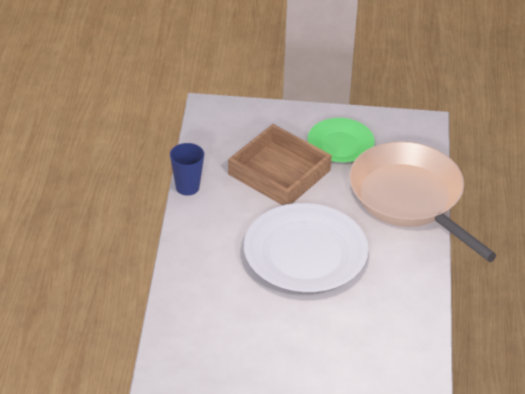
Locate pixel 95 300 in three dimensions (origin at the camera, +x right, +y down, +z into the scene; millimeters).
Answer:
(-456, 282, 3936)

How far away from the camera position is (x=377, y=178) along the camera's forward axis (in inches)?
121.08

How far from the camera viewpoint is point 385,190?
304.8 cm

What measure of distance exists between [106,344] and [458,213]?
1.12 metres

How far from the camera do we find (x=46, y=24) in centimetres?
483.5

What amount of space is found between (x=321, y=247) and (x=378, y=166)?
0.906 ft

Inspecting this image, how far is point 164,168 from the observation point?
432.8cm

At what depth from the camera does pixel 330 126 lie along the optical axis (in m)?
3.18

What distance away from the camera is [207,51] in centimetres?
474.9

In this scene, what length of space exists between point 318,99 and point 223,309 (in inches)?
65.32

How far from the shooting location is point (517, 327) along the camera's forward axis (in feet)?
12.80

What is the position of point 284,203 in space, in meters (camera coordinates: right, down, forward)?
(0.045, 0.013, 3.005)

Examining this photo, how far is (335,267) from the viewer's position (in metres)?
2.88

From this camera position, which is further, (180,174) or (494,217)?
(494,217)

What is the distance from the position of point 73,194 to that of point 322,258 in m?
1.51

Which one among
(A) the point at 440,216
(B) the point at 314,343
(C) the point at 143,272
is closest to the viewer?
(B) the point at 314,343

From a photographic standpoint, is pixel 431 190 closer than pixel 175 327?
No
